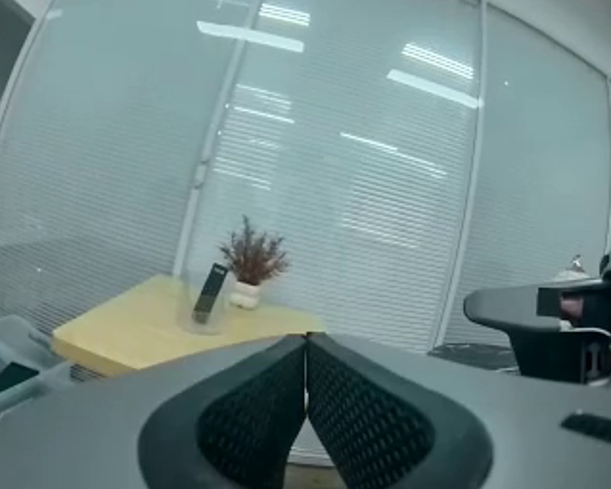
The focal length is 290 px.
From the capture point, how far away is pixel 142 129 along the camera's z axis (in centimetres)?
98.5

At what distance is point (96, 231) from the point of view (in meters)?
1.015

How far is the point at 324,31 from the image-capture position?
0.995 meters

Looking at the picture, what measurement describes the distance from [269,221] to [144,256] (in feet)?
1.649

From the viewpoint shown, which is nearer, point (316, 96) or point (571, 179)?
point (316, 96)

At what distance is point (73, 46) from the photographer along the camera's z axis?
2.952ft

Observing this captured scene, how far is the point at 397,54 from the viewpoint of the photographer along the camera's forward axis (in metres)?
1.027

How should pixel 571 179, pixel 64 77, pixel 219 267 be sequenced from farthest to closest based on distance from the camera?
pixel 571 179 > pixel 64 77 > pixel 219 267

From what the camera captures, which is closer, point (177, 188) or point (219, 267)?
point (219, 267)

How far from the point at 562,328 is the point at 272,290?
985 mm

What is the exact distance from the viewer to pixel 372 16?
1000mm

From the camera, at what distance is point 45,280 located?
3.334ft

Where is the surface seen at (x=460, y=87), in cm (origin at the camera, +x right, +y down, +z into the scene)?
(69.9, -67.4, 106.1)

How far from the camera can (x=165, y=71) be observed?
0.962m

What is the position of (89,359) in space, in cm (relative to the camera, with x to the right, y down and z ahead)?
(-37.9, 21.9, 44.5)

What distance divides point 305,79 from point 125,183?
82.5 cm

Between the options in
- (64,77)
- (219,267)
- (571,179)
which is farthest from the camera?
(571,179)

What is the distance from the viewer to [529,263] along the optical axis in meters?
1.176

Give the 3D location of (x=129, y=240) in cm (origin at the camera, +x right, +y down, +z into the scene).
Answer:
(-68.2, 0.5, 103.1)

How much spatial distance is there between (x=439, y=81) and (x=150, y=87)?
48.51 inches

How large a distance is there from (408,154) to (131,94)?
116.3cm

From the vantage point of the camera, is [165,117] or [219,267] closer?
[219,267]

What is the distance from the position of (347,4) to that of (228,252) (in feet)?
3.785
